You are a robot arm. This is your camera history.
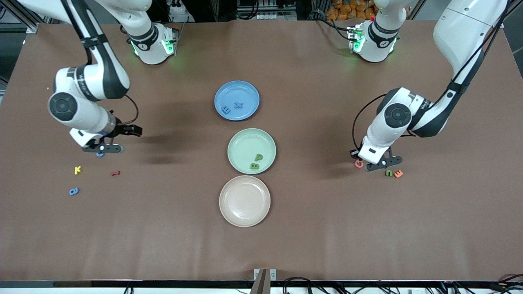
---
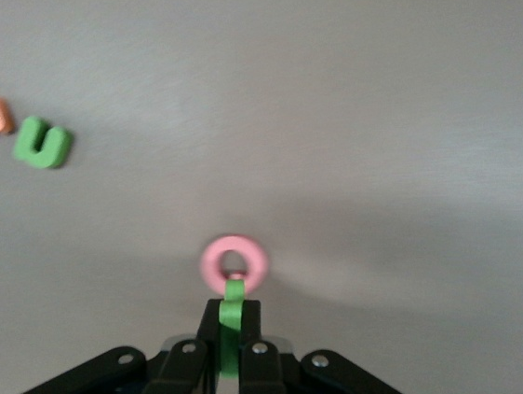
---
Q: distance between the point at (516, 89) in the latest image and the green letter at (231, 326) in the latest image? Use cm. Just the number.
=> 18.5
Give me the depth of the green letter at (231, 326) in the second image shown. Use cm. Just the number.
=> 14.0
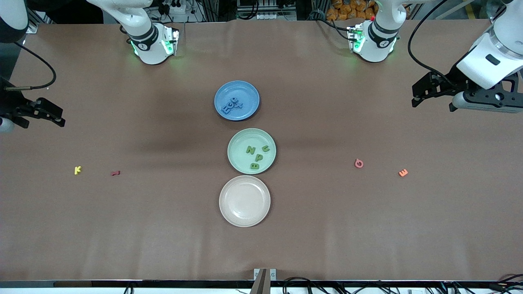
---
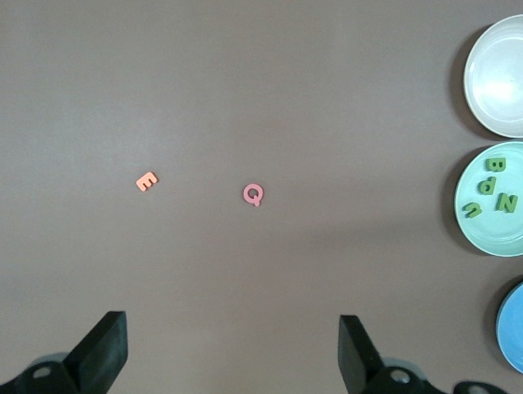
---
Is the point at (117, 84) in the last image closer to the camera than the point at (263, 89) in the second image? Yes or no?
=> no
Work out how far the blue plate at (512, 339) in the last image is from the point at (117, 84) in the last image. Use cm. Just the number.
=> 82.9
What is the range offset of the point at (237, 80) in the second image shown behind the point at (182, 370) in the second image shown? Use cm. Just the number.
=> 8.5
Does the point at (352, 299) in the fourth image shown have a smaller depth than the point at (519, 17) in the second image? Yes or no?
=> no
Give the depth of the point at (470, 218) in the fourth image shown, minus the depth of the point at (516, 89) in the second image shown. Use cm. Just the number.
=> 45.2
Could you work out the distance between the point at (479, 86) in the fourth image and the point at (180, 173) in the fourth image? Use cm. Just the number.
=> 53.9
